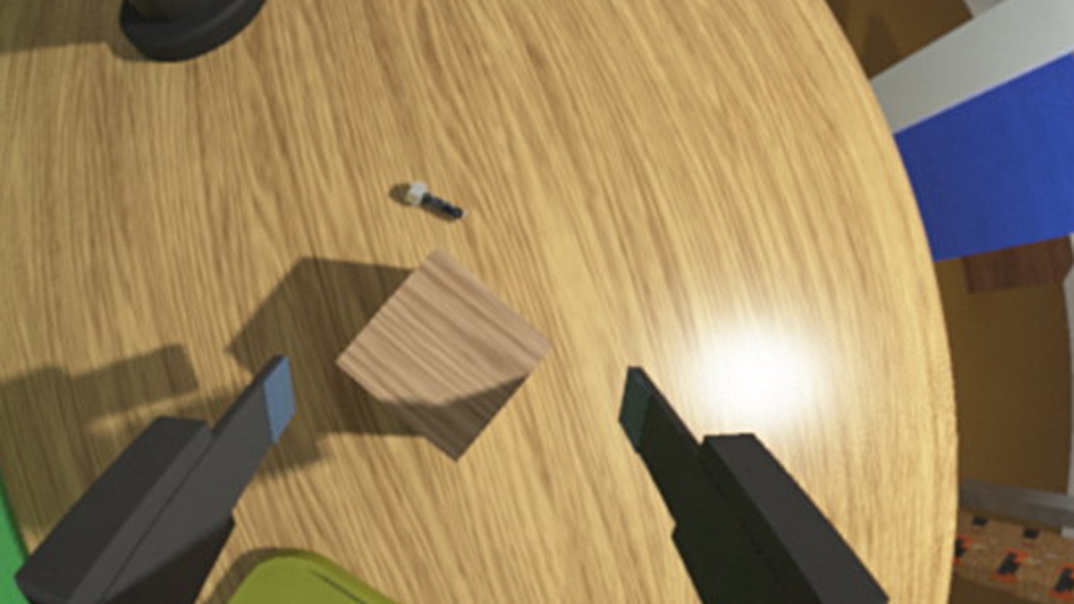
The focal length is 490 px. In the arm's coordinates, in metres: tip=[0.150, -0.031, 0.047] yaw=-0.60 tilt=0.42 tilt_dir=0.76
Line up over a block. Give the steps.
Block: at (445, 354)
Going straight down, the gripper lands at: (455, 389)
Error right in the picture ≈ -0.003 m
Error up in the picture ≈ 0.012 m
Picture right, in the arm's axes = (cos(yaw), sin(yaw)) = (cos(-0.60), sin(-0.60)) = (0.825, -0.565)
Picture up, in the arm's axes = (-sin(yaw), cos(yaw)) = (0.565, 0.825)
Move = error right * picture right + error up * picture up = -0.003 * (0.825, -0.565) + 0.012 * (0.565, 0.825) = (0.004, 0.012) m
New position = tip + move = (0.150, -0.031) + (0.004, 0.012) = (0.154, -0.019) m
Length of the move = sqrt(0.004^2 + 0.012^2) = 0.013 m
Lined up already (within 0.02 m)? 0.013 < 0.02, so yes
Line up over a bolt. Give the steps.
Bolt: at (433, 200)
Going straight down, the gripper lands at: (455, 389)
Error right in the picture ≈ -0.008 m
Error up in the picture ≈ 0.078 m
Picture right, in the arm's axes = (cos(yaw), sin(yaw)) = (cos(-0.60), sin(-0.60)) = (0.825, -0.565)
Picture up, in the arm's axes = (-sin(yaw), cos(yaw)) = (0.565, 0.825)
Move = error right * picture right + error up * picture up = -0.008 * (0.825, -0.565) + 0.078 * (0.565, 0.825) = (0.037, 0.069) m
New position = tip + move = (0.150, -0.031) + (0.037, 0.069) = (0.187, 0.038) m
Length of the move = sqrt(0.037^2 + 0.069^2) = 0.078 m
Lined up already (within 0.02 m)? 0.078 >= 0.02, so no
